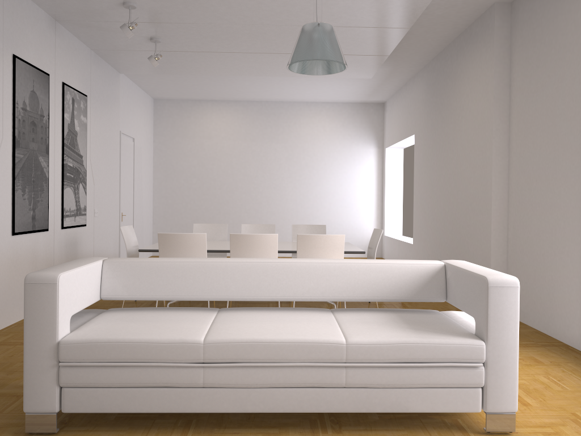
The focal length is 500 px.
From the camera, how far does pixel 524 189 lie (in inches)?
208

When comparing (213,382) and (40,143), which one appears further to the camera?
(40,143)

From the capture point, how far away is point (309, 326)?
2879 millimetres

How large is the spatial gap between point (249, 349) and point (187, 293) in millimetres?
779

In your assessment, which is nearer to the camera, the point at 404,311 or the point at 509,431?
the point at 509,431

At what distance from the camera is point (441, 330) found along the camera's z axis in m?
2.85

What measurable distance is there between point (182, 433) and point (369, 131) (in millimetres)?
9484

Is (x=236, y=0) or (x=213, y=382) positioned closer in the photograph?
(x=213, y=382)

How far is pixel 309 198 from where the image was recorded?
37.3 ft

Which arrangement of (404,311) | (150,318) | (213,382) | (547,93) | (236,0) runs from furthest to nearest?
(236,0), (547,93), (404,311), (150,318), (213,382)

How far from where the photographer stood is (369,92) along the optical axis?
10.3 meters

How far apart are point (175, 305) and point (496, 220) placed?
151 inches

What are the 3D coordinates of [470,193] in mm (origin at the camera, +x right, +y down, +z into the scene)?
(2246, -170, 6293)

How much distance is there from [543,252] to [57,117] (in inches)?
218

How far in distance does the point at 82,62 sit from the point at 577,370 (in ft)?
21.4

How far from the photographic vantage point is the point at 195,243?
16.1ft

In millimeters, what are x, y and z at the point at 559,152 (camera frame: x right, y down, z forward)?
(2480, -502, 4644)

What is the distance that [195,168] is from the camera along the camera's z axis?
11.3 metres

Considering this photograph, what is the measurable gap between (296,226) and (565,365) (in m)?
3.84

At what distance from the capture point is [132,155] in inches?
376

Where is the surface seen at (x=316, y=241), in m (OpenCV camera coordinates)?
(0.25, 0.33, 4.93)

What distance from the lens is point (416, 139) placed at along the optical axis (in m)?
8.75

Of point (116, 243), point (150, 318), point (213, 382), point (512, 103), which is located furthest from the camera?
point (116, 243)
